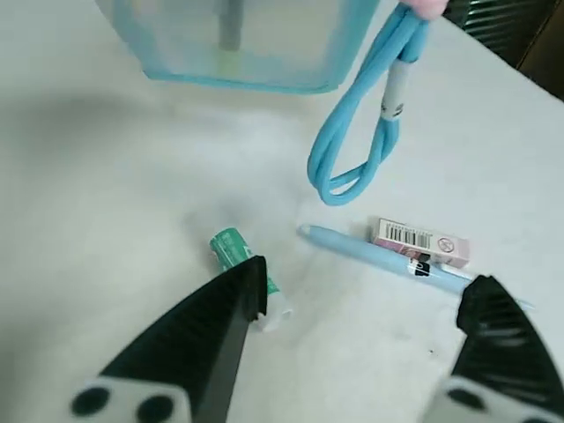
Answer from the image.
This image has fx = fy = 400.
Question: The length of the small pink eraser at pixel (x=416, y=242) is what? I need it in cm. Leave out the unit.
Answer: 6.2

Question: Find the depth of the green marker. I need it in cm. Leave out the unit.
Answer: 22.9

